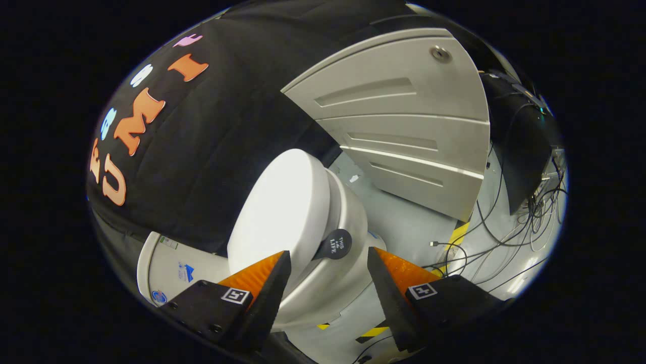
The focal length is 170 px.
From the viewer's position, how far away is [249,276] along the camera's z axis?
9.5 cm

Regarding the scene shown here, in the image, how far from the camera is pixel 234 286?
0.259 feet

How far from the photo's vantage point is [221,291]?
62 millimetres

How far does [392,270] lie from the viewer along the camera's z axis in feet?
0.335

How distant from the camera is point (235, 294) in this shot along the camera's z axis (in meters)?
0.063

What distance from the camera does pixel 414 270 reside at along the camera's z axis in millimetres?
97

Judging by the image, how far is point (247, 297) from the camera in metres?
0.064

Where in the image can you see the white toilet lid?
(283, 201)
